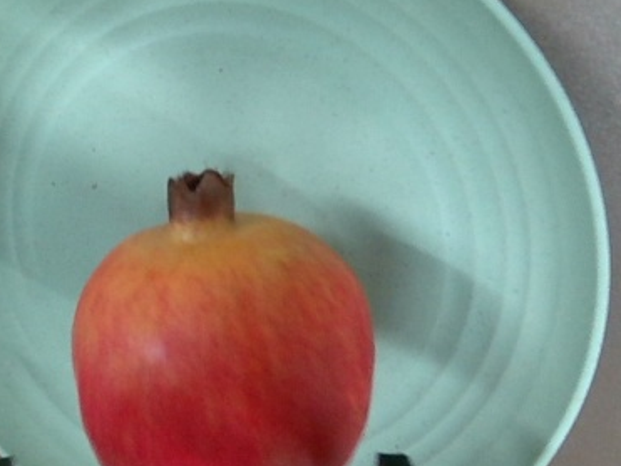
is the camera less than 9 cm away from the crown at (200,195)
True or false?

false

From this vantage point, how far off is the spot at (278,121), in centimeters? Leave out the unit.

19.6

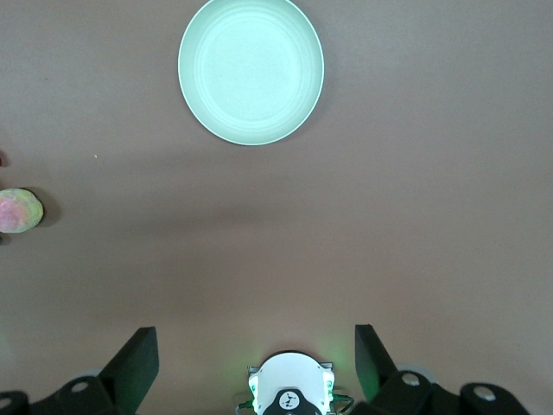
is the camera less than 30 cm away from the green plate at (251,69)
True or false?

false

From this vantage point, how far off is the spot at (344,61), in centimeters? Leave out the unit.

52.3

